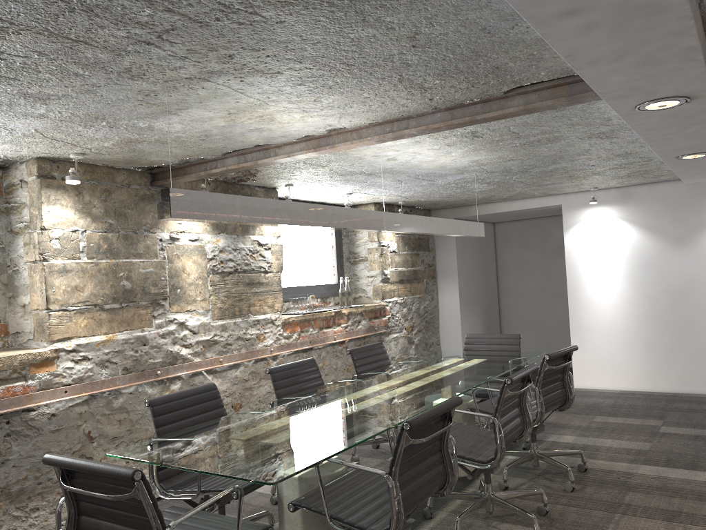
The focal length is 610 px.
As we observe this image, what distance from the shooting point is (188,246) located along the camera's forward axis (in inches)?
169

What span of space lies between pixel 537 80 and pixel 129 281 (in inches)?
106

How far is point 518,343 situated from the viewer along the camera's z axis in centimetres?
484

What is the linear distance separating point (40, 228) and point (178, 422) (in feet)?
4.56

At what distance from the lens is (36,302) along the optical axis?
3.46 metres

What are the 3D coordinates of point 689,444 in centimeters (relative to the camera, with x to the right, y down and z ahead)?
(246, 131, 448)

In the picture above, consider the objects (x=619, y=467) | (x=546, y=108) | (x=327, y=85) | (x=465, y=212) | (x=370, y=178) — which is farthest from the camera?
(x=465, y=212)

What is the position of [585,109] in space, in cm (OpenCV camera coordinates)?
(118, -79, 311)

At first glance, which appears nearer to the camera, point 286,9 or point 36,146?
point 286,9

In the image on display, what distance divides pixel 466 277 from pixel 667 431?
3.27m

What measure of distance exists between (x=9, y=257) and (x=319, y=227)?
1928 mm

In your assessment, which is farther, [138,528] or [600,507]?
[600,507]

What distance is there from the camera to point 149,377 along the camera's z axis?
393cm

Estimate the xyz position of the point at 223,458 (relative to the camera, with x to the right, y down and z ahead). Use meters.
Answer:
(-0.49, 0.74, 2.33)

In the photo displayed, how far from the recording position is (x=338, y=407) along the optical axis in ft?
10.3

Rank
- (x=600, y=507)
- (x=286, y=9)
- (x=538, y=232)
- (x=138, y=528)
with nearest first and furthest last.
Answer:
(x=286, y=9)
(x=138, y=528)
(x=600, y=507)
(x=538, y=232)

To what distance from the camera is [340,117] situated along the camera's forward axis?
9.84 ft

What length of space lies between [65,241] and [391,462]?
2380 mm

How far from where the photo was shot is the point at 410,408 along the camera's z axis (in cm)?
299

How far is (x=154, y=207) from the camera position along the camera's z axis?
4079mm

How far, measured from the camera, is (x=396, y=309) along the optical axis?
670 centimetres

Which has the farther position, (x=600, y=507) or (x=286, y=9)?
(x=600, y=507)

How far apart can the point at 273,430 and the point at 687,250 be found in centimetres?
510
